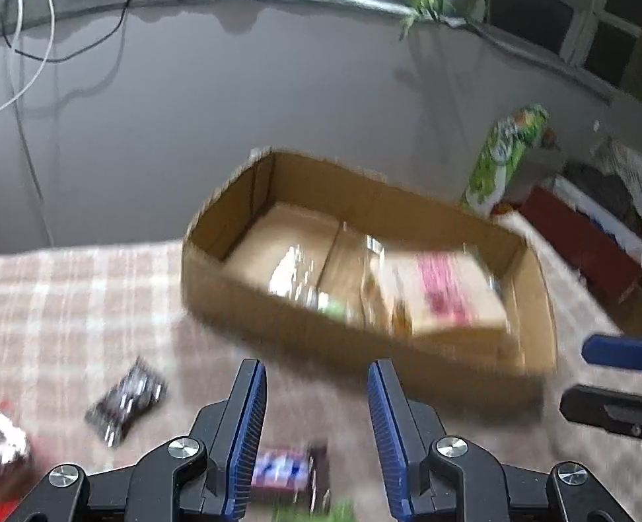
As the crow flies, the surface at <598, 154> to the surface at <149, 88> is 1.272 meters.
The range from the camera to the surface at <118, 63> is 0.526 meters.
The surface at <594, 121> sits 0.962 meters from the camera.
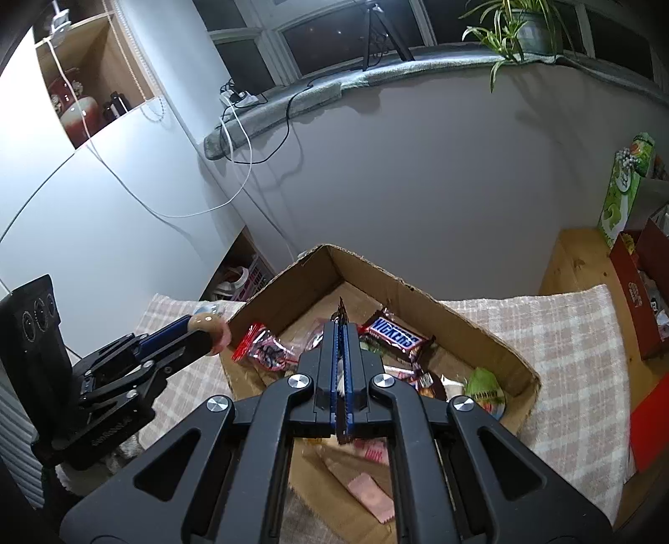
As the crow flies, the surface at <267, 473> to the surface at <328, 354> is 0.058 meters.
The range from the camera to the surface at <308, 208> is 0.701 meters.
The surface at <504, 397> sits 0.159 meters from the camera.
